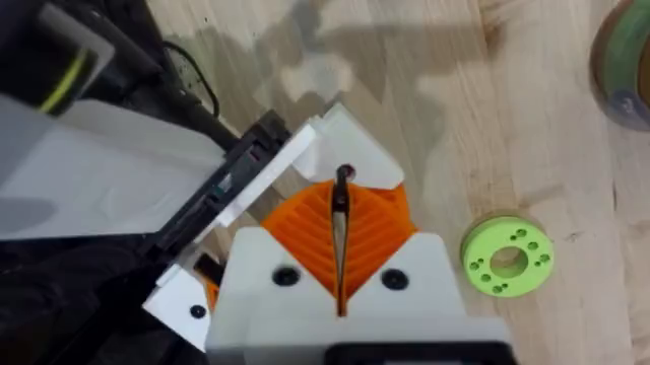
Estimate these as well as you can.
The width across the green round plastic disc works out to 8.9 centimeters.
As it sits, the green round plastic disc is 2.0 centimeters tall.
